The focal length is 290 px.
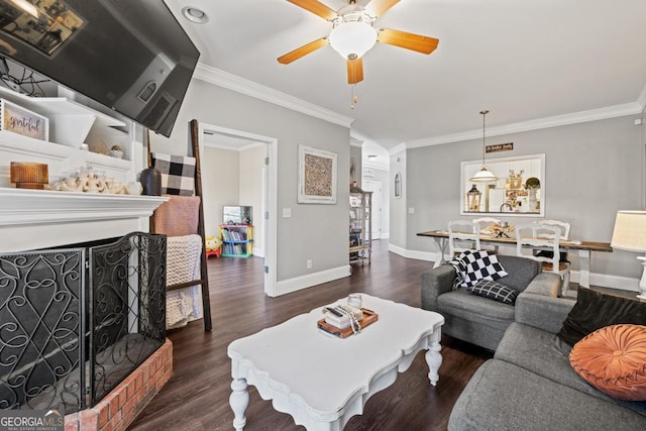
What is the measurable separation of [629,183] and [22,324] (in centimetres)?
639

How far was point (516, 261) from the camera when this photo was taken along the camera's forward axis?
2516 millimetres

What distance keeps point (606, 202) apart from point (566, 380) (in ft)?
14.2

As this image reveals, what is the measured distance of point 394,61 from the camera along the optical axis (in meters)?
2.75

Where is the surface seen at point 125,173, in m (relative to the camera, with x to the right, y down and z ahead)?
(-1.51, -0.32, 2.18)

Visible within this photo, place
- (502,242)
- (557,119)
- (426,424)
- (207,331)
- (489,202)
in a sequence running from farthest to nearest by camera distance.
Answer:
(489,202)
(557,119)
(502,242)
(207,331)
(426,424)

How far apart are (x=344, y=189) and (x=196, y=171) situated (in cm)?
244

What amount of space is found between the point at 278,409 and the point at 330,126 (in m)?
3.88

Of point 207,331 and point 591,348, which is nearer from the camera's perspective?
point 591,348

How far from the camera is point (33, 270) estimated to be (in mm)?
1432

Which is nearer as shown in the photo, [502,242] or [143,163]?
[143,163]

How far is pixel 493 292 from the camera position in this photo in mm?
2289

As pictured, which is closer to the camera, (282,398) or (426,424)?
(282,398)

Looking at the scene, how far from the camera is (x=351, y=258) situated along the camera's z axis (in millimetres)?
5547

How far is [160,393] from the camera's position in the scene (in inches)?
71.0

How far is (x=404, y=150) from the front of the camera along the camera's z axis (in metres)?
6.48

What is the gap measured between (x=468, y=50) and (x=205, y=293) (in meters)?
3.31

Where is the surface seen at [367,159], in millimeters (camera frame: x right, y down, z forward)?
(1404, -1736, 8914)

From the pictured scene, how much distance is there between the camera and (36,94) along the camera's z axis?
1.67m

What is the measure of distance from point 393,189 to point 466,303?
5120mm

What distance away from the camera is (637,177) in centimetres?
393

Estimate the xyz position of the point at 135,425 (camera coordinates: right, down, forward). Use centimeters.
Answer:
(-101, 113, 154)

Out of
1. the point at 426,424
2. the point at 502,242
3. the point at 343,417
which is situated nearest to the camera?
the point at 343,417
